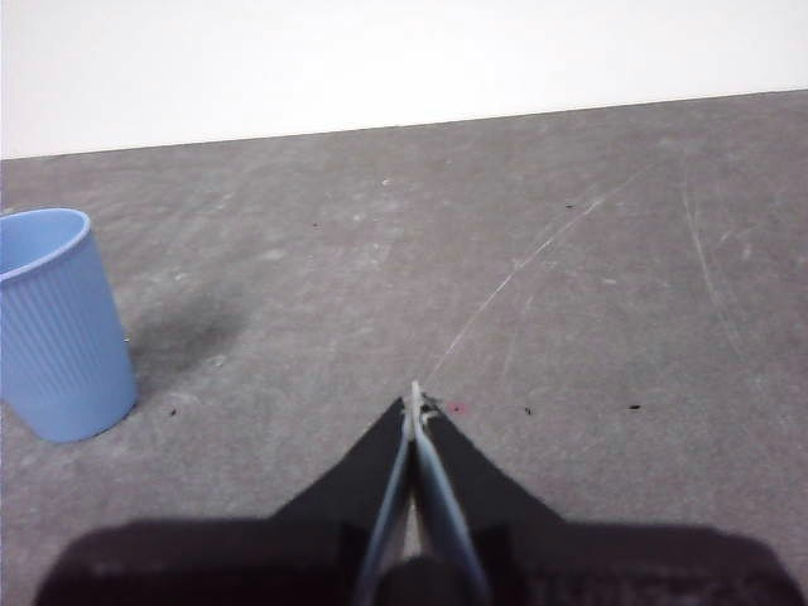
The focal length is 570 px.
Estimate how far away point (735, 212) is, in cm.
43.4
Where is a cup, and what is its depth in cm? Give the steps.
Position in the image: (66, 366)
Endpoints: (68, 210), (68, 441)
Size in the image = 441 - 210 = 231 px
Actual size: about 12.1 cm
Depth = focal length * actual size / size in the image = 570 * 12.1 / 231 = 29.9 cm
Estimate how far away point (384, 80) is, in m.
0.671
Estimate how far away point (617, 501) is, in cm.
24.2
